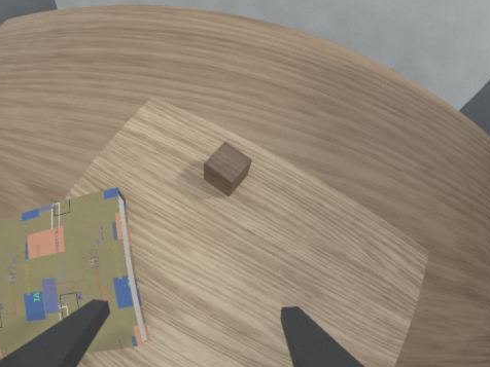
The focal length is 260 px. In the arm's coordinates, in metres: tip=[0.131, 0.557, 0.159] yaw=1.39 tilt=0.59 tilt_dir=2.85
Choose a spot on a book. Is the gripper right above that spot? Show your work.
Book: pixel (54, 273)
Where the gripper would land: (199, 308)
Offset right in the picture ≈ -0.118 m
Offset up in the picture ≈ 0.017 m
Picture right, in the arm's axes = (cos(yaw), sin(yaw)) = (cos(1.39), sin(1.39)) = (0.180, 0.984)
Picture up, in the arm's axes = (-sin(yaw), cos(yaw)) = (-0.984, 0.180)
Move = offset right × picture right + offset up × picture up = -0.118 × (0.180, 0.984) + 0.017 × (-0.984, 0.180) = (-0.038, -0.113) m
New position = tip + move = (0.131, 0.557) + (-0.038, -0.113) = (0.093, 0.444) m
Distance to move = √((-0.038)² + (-0.113)²) = 0.119 m
Lined up (within 0.02 m)? 0.119 ≥ 0.02, so no
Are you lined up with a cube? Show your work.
Cube: pixel (226, 169)
Where the gripper would land: (199, 308)
Offset right in the picture ≈ 0.019 m
Offset up in the picture ≈ 0.109 m
Picture right, in the arm's axes = (cos(yaw), sin(yaw)) = (cos(1.39), sin(1.39)) = (0.180, 0.984)
Picture up, in the arm's axes = (-sin(yaw), cos(yaw)) = (-0.984, 0.180)
Move = offset right × picture right + offset up × picture up = 0.019 × (0.180, 0.984) + 0.109 × (-0.984, 0.180) = (-0.104, 0.038) m
New position = tip + move = (0.131, 0.557) + (-0.104, 0.038) = (0.027, 0.595) m
Distance to move = √((-0.104)² + 0.038²) = 0.111 m
Lined up (within 0.02 m)? 0.111 ≥ 0.02, so no
